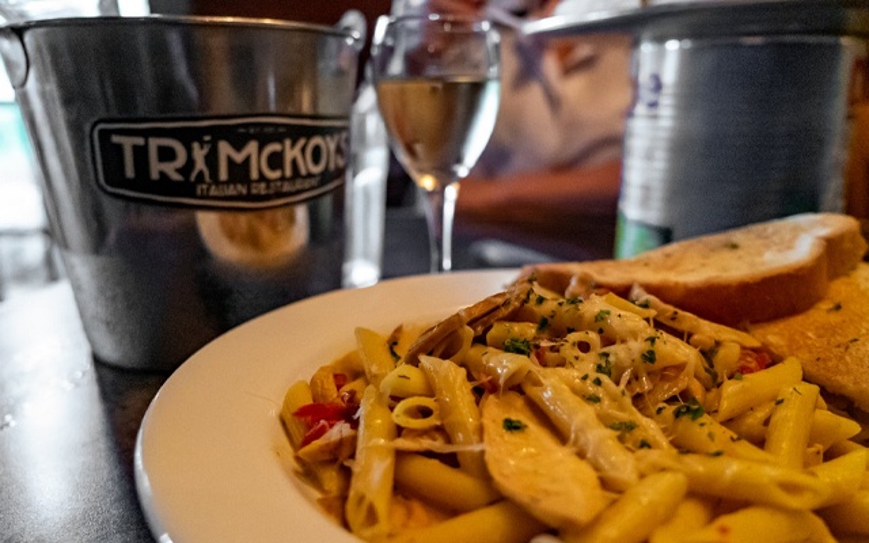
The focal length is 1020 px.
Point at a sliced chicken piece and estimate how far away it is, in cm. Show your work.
Location: (538, 464)
Endpoints: (484, 402), (588, 523)
Size in pixels = √((588 − 484)² + (523 − 402)²) = 160 px
Physical size ≈ 5.3 cm
Depth = focal length × physical size / size in pixels = 1020 × 5.3 / 160 = 33.8 cm
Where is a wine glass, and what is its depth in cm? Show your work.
Location: (436, 106)
Endpoints: (433, 14), (441, 269)
Size in pixels = √((441 − 433)² + (269 − 14)²) = 255 px
Physical size ≈ 13.7 cm
Depth = focal length × physical size / size in pixels = 1020 × 13.7 / 255 = 54.8 cm
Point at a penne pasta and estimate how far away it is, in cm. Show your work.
Location: (458, 410)
Endpoints: (435, 357), (482, 477)
Size in pixels = √((482 − 435)² + (477 − 357)²) = 129 px
Physical size ≈ 4.7 cm
Depth = focal length × physical size / size in pixels = 1020 × 4.7 / 129 = 37.2 cm
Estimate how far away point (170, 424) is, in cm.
35.5
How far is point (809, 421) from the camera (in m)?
0.378
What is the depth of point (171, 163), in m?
0.430
